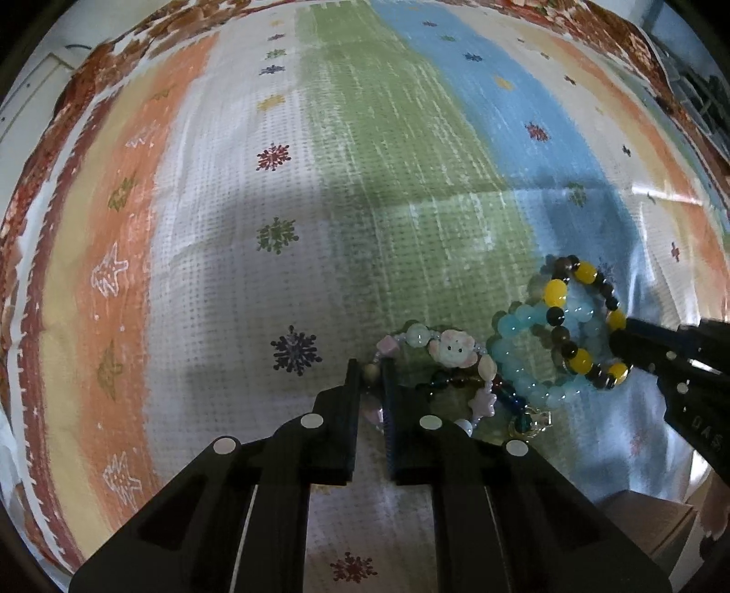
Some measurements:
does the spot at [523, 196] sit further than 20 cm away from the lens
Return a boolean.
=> False
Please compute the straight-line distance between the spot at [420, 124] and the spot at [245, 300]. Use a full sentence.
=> The estimated distance from the spot at [245, 300] to the spot at [420, 124] is 15.0 cm.
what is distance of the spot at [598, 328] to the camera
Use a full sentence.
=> Seen from the camera, the spot at [598, 328] lies at a depth of 12.4 cm.
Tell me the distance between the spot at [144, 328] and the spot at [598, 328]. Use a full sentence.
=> A straight line from the spot at [144, 328] to the spot at [598, 328] would be 26.2 cm long.
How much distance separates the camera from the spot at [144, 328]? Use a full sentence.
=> The range from the camera to the spot at [144, 328] is 12.0 cm.
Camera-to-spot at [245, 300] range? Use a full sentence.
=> From the lens, the spot at [245, 300] is about 12.5 cm away.
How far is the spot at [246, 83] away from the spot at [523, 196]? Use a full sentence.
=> The real-world distance between the spot at [246, 83] and the spot at [523, 196] is approximately 23.8 cm.
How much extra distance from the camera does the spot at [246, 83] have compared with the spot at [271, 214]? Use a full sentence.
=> Along the optical axis, the spot at [246, 83] is offset behind the spot at [271, 214] by 3.4 cm.
